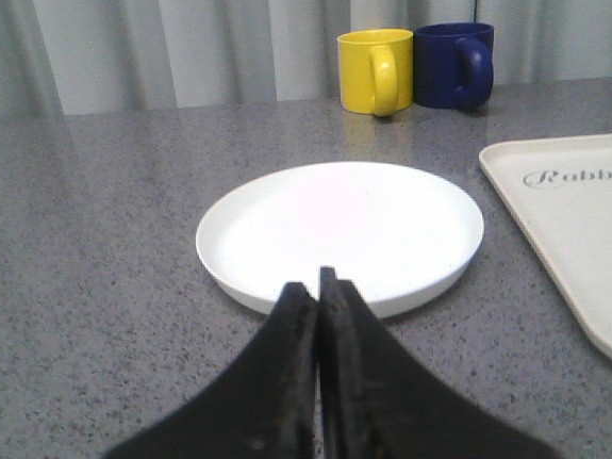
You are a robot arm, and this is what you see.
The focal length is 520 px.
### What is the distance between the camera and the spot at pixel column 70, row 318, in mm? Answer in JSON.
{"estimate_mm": 309}

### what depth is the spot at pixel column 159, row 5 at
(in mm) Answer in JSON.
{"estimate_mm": 641}

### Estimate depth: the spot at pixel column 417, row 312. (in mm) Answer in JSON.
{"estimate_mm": 283}

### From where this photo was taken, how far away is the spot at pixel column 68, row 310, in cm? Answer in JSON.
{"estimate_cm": 31.6}

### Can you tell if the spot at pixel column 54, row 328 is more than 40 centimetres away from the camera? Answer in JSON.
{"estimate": false}

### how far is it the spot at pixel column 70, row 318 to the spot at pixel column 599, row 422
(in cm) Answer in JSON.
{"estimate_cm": 27.1}

